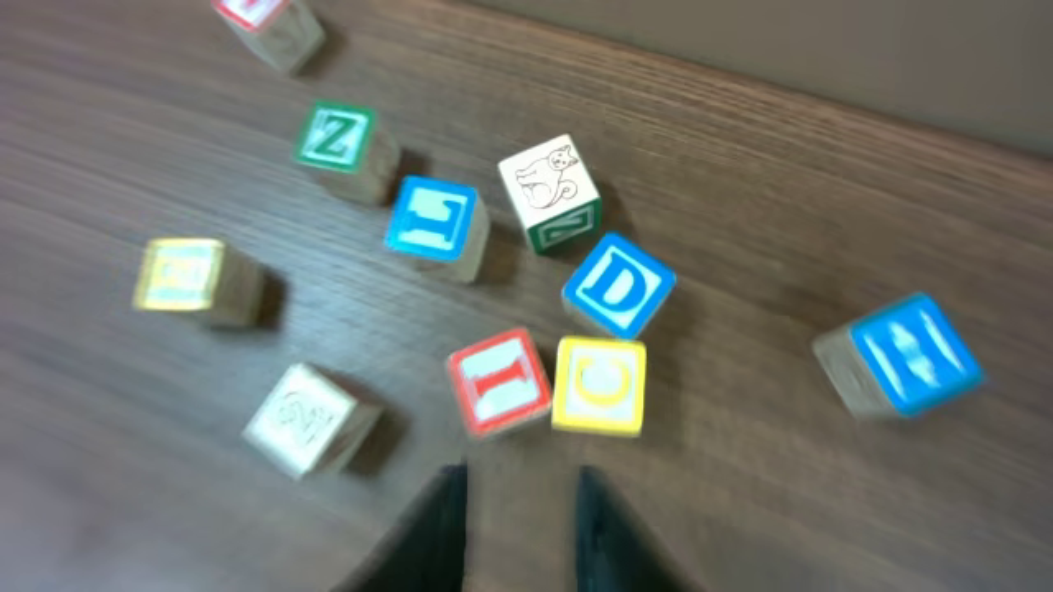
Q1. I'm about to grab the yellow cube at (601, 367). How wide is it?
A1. Approx. 30 mm.

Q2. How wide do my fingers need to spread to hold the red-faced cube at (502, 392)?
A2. Approx. 31 mm.

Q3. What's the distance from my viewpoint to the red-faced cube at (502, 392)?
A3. Approx. 183 mm.

